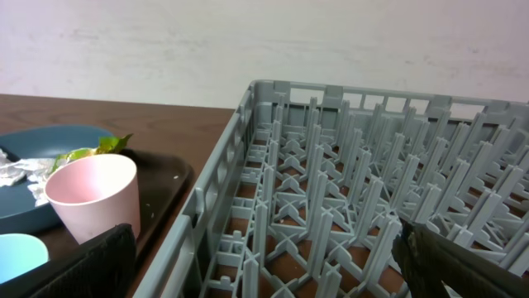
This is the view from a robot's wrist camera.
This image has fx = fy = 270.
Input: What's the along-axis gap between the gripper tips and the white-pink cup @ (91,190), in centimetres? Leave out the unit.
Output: 15.8
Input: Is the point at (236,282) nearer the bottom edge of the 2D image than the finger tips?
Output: yes
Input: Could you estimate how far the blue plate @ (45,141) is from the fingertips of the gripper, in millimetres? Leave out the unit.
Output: 445
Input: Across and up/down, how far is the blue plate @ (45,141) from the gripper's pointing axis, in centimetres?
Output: 32.6 left; 8.6 down
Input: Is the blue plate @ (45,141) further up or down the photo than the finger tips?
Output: up
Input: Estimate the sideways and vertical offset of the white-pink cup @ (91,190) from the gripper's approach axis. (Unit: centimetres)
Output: 17.7 left; 8.3 down
